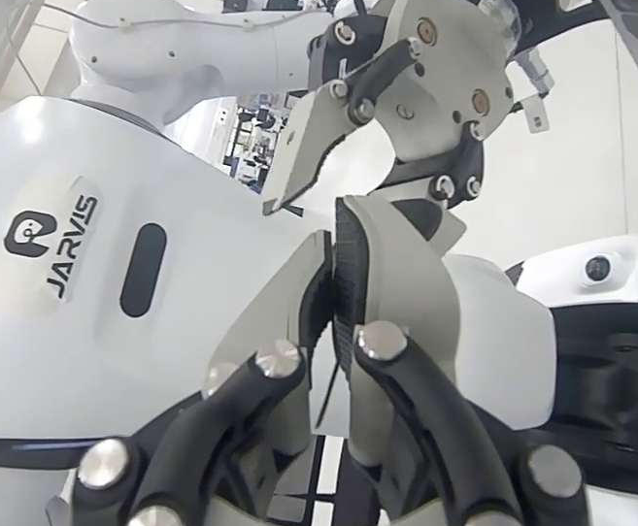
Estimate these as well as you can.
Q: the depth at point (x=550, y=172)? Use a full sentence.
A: The z-distance from the camera to point (x=550, y=172) is 148.4 cm.
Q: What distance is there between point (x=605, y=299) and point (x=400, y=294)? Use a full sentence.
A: The straight-line distance between point (x=605, y=299) and point (x=400, y=294) is 81.2 cm.
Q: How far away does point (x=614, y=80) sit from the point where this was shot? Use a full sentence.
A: Point (x=614, y=80) lies at roughly 128.5 cm from the camera.
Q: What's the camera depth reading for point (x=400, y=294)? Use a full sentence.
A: Relative to the camera, point (x=400, y=294) sits at a depth of 10.2 cm.
